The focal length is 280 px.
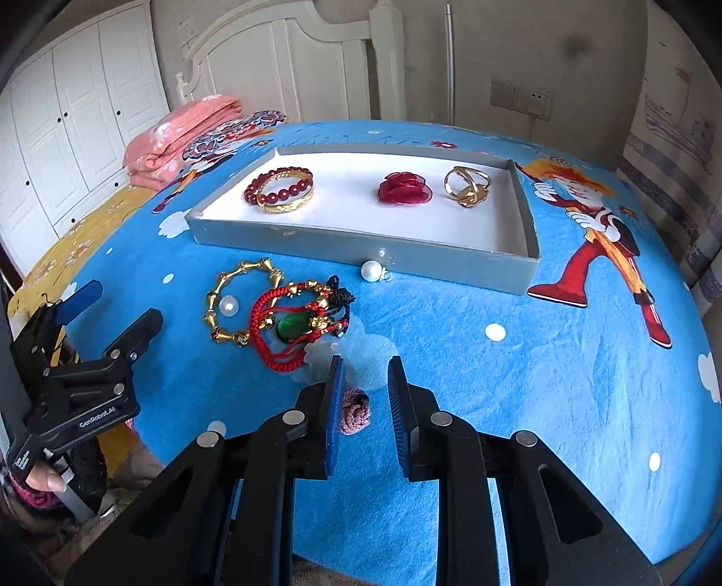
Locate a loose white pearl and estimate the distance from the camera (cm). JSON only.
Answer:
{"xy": [370, 272], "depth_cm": 17.6}

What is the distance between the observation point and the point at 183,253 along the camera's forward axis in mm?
237

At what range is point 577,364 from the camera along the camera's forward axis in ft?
0.41

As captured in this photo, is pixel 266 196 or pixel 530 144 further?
pixel 530 144

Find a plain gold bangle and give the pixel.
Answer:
(289, 205)

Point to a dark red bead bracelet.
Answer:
(271, 192)

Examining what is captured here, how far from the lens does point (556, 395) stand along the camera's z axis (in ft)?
0.39

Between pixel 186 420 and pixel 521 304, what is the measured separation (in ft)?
0.72

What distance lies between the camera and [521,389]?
0.407 feet

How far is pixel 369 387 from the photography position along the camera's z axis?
136mm

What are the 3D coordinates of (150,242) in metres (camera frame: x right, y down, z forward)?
(-0.263, -0.069, 0.266)

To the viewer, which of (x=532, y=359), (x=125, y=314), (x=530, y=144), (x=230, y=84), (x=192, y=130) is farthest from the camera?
(x=230, y=84)

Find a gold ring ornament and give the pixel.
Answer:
(467, 185)

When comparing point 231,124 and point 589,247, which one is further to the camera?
point 231,124

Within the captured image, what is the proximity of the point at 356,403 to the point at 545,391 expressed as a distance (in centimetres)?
10.1

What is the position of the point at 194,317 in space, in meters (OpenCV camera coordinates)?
(-0.125, 0.014, 0.178)

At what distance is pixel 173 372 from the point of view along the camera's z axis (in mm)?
149

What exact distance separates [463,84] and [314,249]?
29.74 inches

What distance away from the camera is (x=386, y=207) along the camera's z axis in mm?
238

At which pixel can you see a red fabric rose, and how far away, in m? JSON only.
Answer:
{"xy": [405, 188], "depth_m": 0.222}

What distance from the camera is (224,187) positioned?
0.842 feet

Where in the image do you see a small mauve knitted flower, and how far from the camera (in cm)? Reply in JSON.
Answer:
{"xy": [354, 413], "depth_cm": 11.5}

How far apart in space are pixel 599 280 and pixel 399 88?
78.6cm
